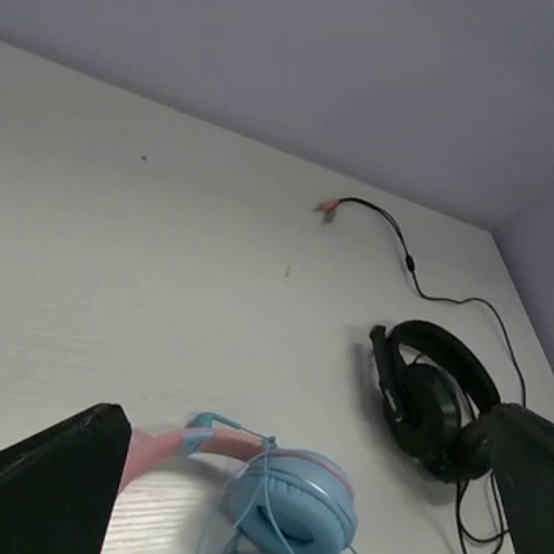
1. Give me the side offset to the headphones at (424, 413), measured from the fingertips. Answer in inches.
4 to the right
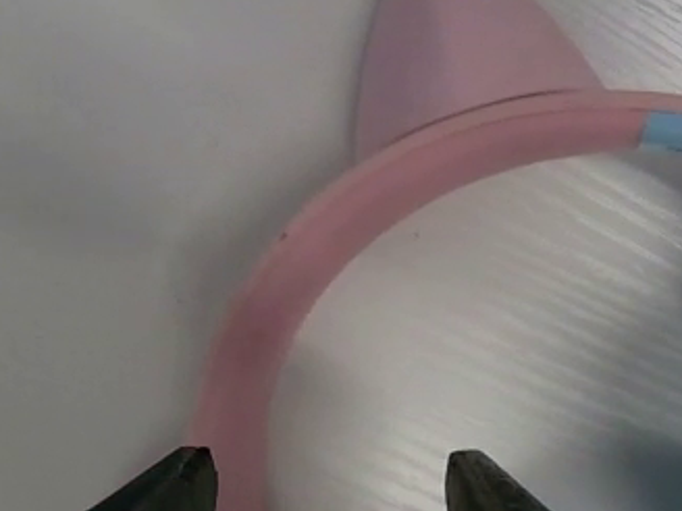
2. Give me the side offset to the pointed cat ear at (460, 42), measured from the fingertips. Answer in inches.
1 to the right
